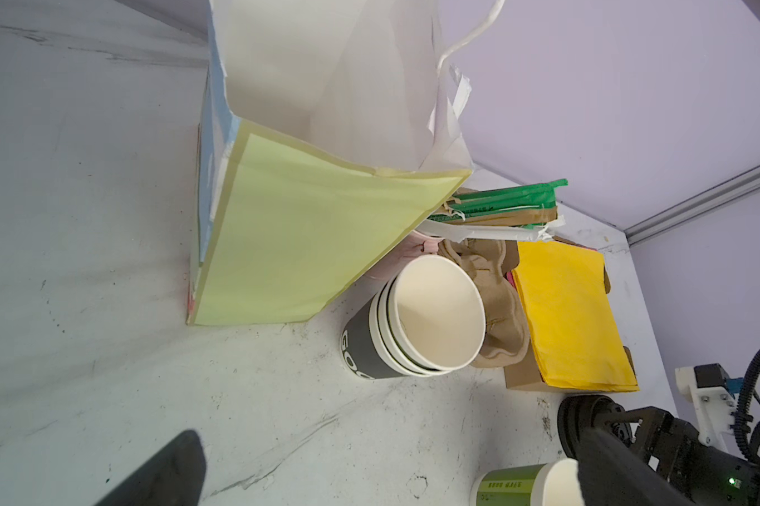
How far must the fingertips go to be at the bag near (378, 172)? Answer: 4.0 inches.
